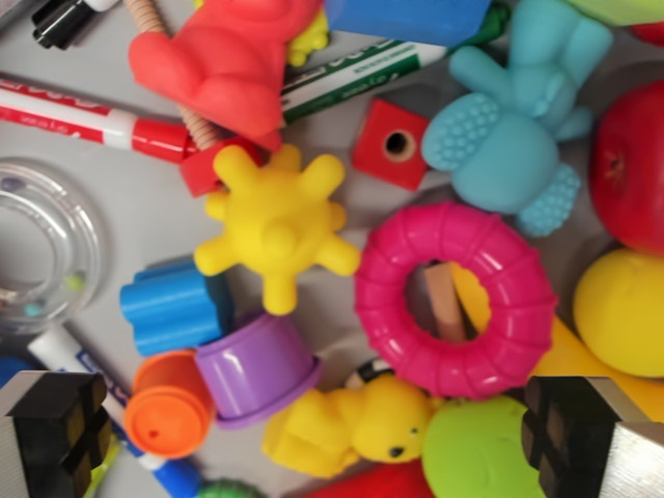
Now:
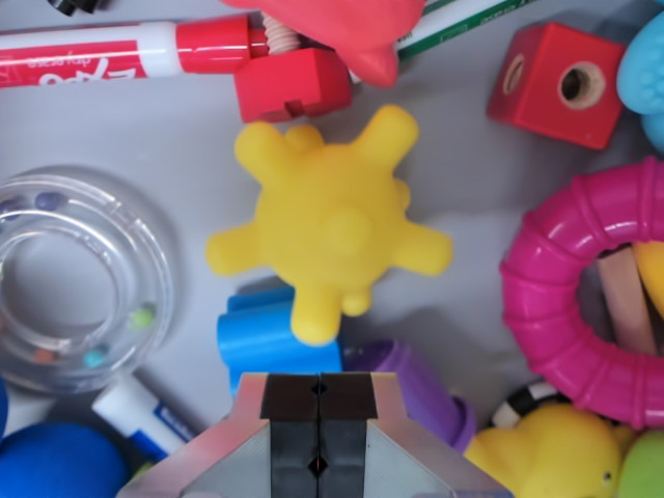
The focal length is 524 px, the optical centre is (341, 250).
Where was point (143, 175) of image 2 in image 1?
[85, 172]
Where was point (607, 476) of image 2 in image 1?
[413, 431]
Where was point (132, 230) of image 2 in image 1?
[72, 214]
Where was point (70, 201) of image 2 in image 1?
[27, 187]
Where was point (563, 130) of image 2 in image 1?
[387, 175]
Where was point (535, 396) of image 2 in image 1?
[376, 369]
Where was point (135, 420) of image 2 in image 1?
[60, 361]
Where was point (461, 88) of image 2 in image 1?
[331, 134]
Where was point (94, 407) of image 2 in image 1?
[29, 347]
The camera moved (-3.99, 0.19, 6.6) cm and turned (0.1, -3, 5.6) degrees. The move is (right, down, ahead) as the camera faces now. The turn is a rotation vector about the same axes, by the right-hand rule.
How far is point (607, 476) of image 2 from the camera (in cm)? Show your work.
Match in image 1: (413, 431)
Lens distortion: small
With the camera's turn undone = (413, 431) rotated by (-0.1, 3, -5.6) degrees = (459, 424)
Disparity in x = 459 − 607 = -148 px
Pixels from centre = 459 − 341 = 118 px
Depth = (focal length × move right − pixels from centre × move ahead) / disparity = (524 × (-3.99) − 118 × 6.6) / (-148) = (-2090.76 − 778.8) / (-148) = -2869.56 / (-148) = 19.4 cm
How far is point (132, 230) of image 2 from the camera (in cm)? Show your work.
Match in image 1: (72, 214)
Lens distortion: small
With the camera's turn undone = (72, 214) rotated by (-0.1, 3, -5.6) degrees = (104, 240)
Disparity in x = 104 − 132 = -28 px
Pixels from centre = 104 − 341 = -237 px
Depth = (focal length × move right − pixels from centre × move ahead) / disparity = (524 × (-3.99) − (-237) × 6.6) / (-28) = (-2090.76 − (-1564.2)) / (-28) = -526.56 / (-28) = 18.8 cm
